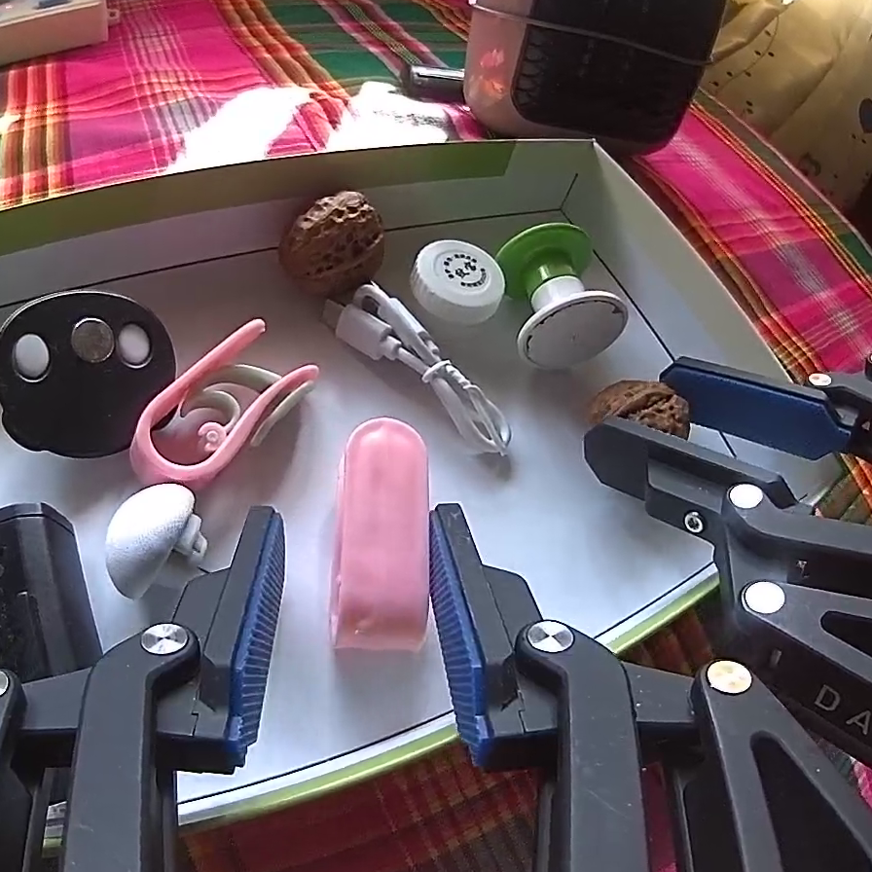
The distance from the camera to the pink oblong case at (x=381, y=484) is 12.0 cm.
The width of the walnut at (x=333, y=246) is 3.0 cm.
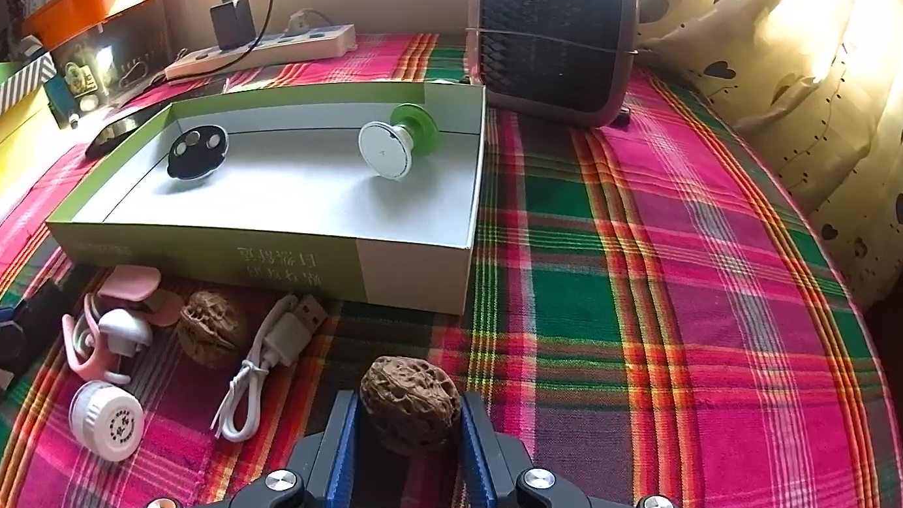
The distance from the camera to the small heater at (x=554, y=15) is 19.7 cm.
